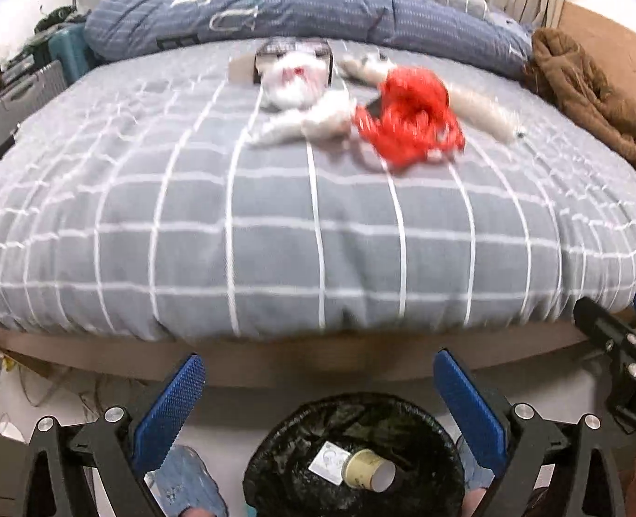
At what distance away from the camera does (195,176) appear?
6.45 inches

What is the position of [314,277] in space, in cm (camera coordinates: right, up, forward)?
(-0.2, -1.0, 15.2)

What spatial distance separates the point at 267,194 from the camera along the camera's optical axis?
15.9 centimetres

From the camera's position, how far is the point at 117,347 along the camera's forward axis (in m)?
0.230

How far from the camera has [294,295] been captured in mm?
151

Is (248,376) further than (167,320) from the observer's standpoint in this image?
Yes

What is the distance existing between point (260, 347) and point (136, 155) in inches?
7.28

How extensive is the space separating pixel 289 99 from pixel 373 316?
17.2cm

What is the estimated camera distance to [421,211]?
16.0 centimetres

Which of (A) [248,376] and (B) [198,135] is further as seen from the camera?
(A) [248,376]

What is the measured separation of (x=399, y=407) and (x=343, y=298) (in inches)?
10.14

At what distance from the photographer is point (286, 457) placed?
33.4 centimetres

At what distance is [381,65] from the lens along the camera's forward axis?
29.0 cm

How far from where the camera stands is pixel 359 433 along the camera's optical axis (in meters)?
0.406

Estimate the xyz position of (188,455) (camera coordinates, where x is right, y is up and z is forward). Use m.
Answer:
(-0.265, -0.394, 0.431)

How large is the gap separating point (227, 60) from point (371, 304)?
0.530 meters

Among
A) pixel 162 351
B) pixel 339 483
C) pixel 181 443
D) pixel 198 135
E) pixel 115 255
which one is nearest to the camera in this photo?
pixel 115 255

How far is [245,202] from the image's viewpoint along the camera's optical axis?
156 millimetres

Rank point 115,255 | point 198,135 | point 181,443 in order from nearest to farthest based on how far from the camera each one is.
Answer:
point 115,255 → point 198,135 → point 181,443

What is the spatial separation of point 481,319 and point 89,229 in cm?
27.0

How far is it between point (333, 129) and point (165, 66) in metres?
0.583

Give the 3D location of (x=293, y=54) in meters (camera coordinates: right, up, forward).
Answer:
(-0.022, 0.191, 0.216)
